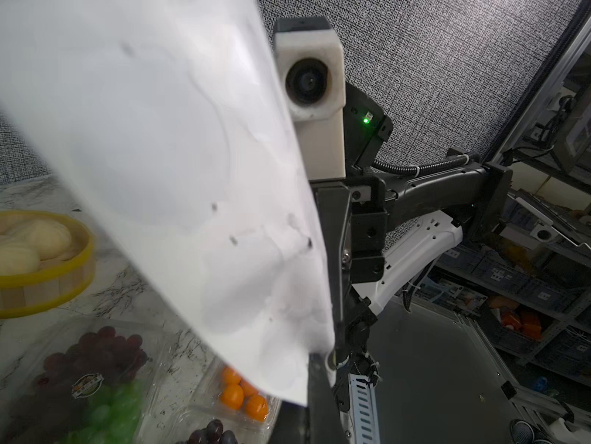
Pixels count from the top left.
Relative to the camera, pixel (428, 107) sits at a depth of 576 mm.
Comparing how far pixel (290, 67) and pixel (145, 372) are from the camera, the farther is pixel (145, 372).
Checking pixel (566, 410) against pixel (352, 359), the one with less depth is pixel (352, 359).
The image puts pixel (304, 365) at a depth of 83 mm.
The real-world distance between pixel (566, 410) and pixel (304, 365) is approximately 881 mm.
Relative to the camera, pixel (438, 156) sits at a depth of 612 mm.
